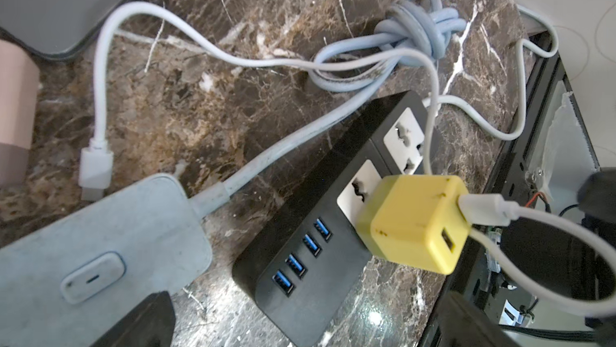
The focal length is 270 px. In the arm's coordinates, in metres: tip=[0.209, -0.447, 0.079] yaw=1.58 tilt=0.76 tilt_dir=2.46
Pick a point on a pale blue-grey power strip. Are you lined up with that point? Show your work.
Pale blue-grey power strip: at (43, 277)
Where the gripper would land if lowered vertically: (262, 276)
Offset right in the picture ≈ -0.076 m
Offset up in the picture ≈ 0.012 m
Picture right, in the arm's axes = (cos(yaw), sin(yaw)) = (cos(1.58), sin(1.58)) = (-0.009, 1.000)
Picture up, in the arm's axes = (-sin(yaw), cos(yaw)) = (-1.000, -0.009)
Move = offset right × picture right + offset up × picture up = -0.076 × (-0.009, 1.000) + 0.012 × (-1.000, -0.009) = (-0.011, -0.076) m
Target = tip + move = (0.209, -0.447) + (-0.011, -0.076) = (0.198, -0.523) m
Length of the move = √((-0.011)² + (-0.076)²) = 0.077 m
Lined up (within 0.02 m)? 0.077 ≥ 0.02, so no
